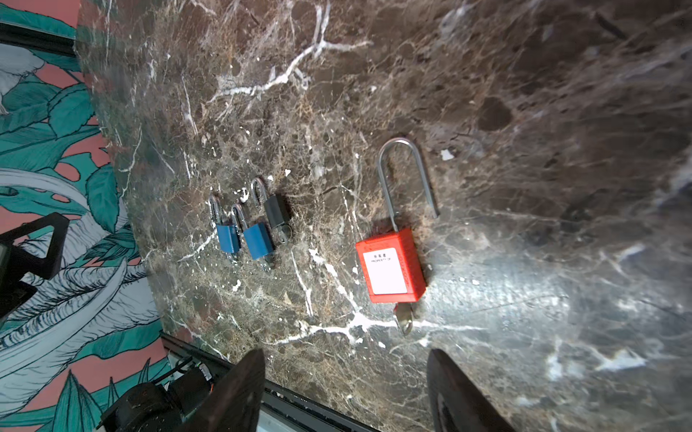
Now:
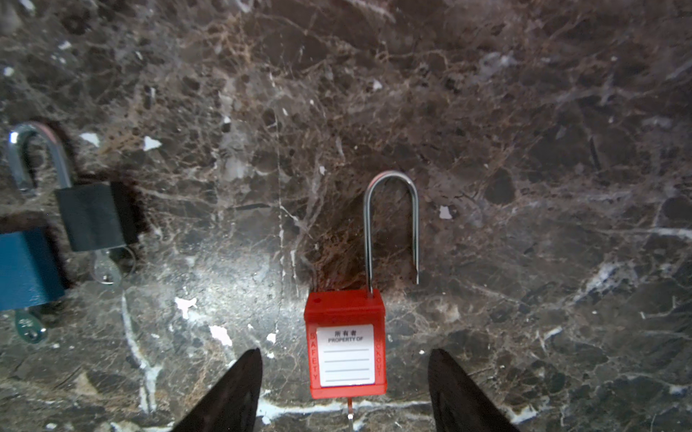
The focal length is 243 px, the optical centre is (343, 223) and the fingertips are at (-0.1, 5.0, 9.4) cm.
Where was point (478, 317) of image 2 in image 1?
[511, 242]
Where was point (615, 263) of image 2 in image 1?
out of view
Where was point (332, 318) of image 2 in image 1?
[369, 246]
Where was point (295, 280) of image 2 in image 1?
[359, 230]
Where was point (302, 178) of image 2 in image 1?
[348, 164]
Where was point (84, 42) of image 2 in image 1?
[262, 138]
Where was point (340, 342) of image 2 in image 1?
[378, 262]
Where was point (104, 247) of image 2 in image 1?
[278, 224]
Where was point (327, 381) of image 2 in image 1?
[377, 290]
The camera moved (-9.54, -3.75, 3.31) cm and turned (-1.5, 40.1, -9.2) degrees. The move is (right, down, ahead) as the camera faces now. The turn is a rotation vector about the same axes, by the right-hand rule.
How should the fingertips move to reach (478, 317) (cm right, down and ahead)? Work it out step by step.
Same point in image 1: (511, 242)
Lens distortion: small
With the camera's turn undone = (511, 242) rotated by (1.5, -40.1, 9.2) degrees = (317, 242)
Parallax in x = 317 − 478 = -161 px
Pixels from centre = 317 − 343 = -26 px
Depth = (focal length × move right − pixels from centre × move ahead) ÷ parallax = (243 × (-9.54) − (-26) × 3.31) ÷ (-161) = (-2318.22 − (-86.06)) ÷ (-161) = -2232.16 ÷ (-161) = 13.9 cm
Right of the camera ≈ 7.8 cm
Down from the camera ≈ 5.0 cm
Offset = (right, down, depth) − fingertips = (7.8, 5.0, 13.9) − (-0.1, 5.0, 9.4) = (7.9, 0.0, 4.5) cm
Would the fingertips close on that exact spot? no
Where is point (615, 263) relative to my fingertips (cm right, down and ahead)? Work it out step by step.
Same point in image 1: out of view, so can't triangulate
Estimated depth ≈ 13.4 cm
Right of the camera ≈ 15.1 cm
Down from the camera ≈ 2.0 cm
Offset = (right, down, depth) − fingertips = (15.1, 2.0, 13.4) − (-0.1, 5.0, 9.4) = (15.2, -3.0, 4.0) cm
Would the fingertips close on that exact spot? no
